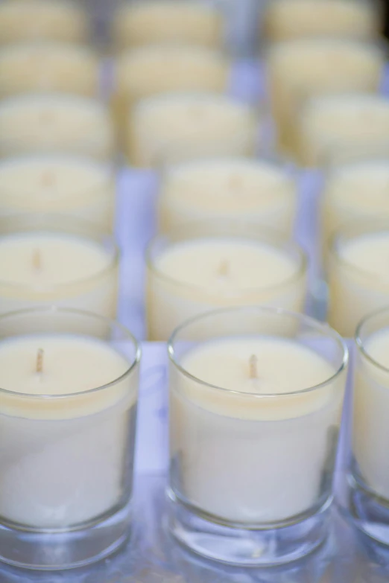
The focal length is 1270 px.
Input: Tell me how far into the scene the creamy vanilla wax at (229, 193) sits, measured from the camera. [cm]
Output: I'd estimate 69.2 centimetres.
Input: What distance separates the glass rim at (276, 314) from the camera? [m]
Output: The camera is 0.551 metres from the glass rim at (276, 314).
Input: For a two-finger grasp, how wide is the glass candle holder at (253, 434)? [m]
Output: 0.067 metres
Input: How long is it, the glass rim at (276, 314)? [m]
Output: Maybe 0.076 metres.
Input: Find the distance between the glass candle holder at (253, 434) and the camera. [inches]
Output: Somewhere near 19.6 inches.
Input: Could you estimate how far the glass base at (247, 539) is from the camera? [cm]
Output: 52.0 centimetres or so.
